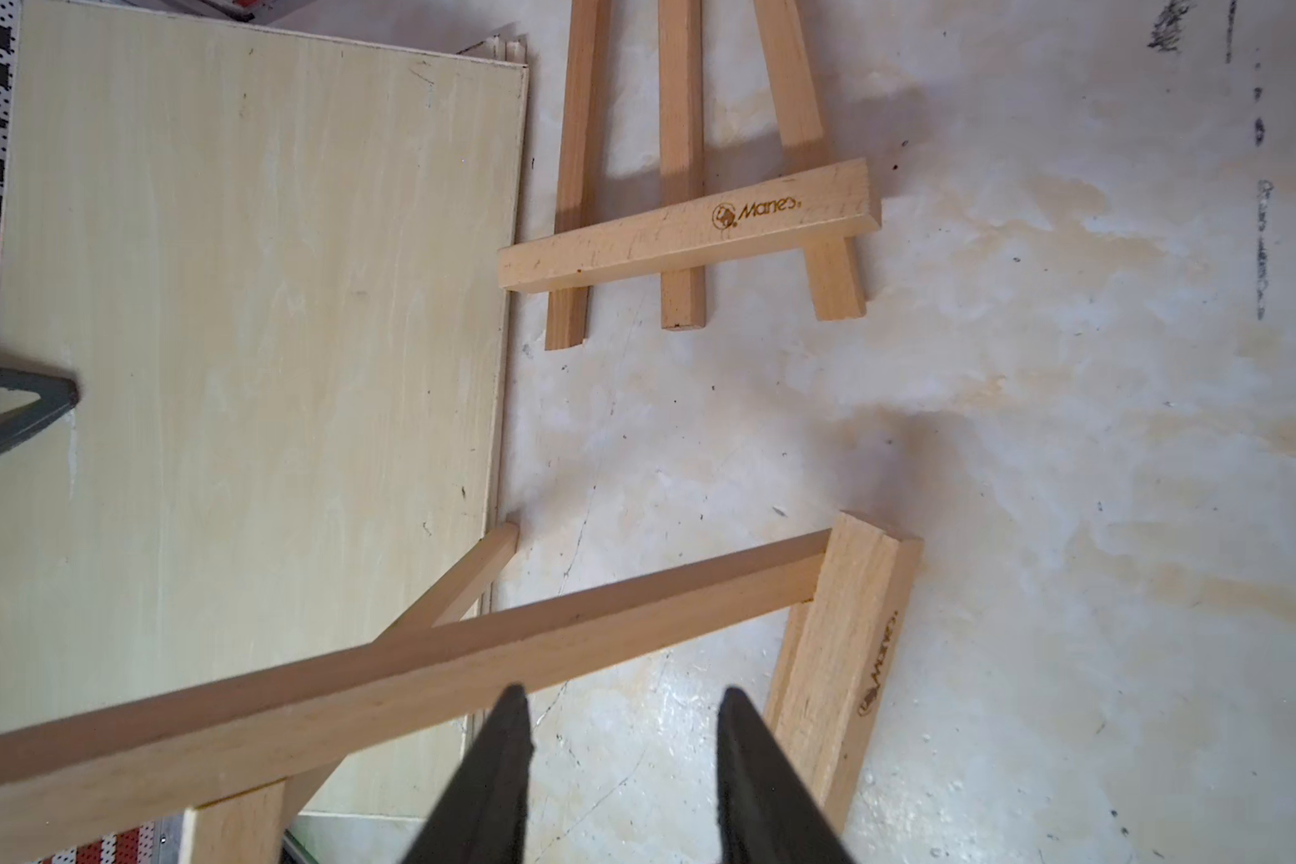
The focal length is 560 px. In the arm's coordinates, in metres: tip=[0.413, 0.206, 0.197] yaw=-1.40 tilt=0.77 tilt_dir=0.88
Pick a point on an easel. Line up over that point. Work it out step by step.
Easel: pixel (223, 753)
Spot straight below the gripper: (808, 585)
Gap right in the picture ≈ -0.078 m
Gap up in the picture ≈ -0.014 m
Picture right, in the arm's axes = (cos(yaw), sin(yaw)) = (cos(-1.40), sin(-1.40)) = (0.170, -0.985)
Picture up, in the arm's axes = (-sin(yaw), cos(yaw)) = (0.985, 0.170)
Move = gap right · picture right + gap up · picture up = -0.078 · (0.170, -0.985) + (-0.014) · (0.985, 0.170) = (-0.027, 0.074) m
Goal = tip + move = (0.413, 0.206) + (-0.027, 0.074) = (0.386, 0.280) m
Distance to move = √((-0.027)² + 0.074²) = 0.079 m
Lined up before the move (within 0.02 m)? 0.079 ≥ 0.02, so no
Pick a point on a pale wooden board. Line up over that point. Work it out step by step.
Pale wooden board: pixel (263, 193)
Spot straight below the gripper: (808, 585)
Gap right in the picture ≈ -0.307 m
Gap up in the picture ≈ 0.195 m
Picture right, in the arm's axes = (cos(yaw), sin(yaw)) = (cos(-1.40), sin(-1.40)) = (0.170, -0.985)
Picture up, in the arm's axes = (-sin(yaw), cos(yaw)) = (0.985, 0.170)
Move = gap right · picture right + gap up · picture up = -0.307 · (0.170, -0.985) + 0.195 · (0.985, 0.170) = (0.140, 0.336) m
Goal = tip + move = (0.413, 0.206) + (0.140, 0.336) = (0.553, 0.542) m
Distance to move = √(0.140² + 0.336²) = 0.364 m
Lined up before the move (within 0.02 m)? 0.364 ≥ 0.02, so no
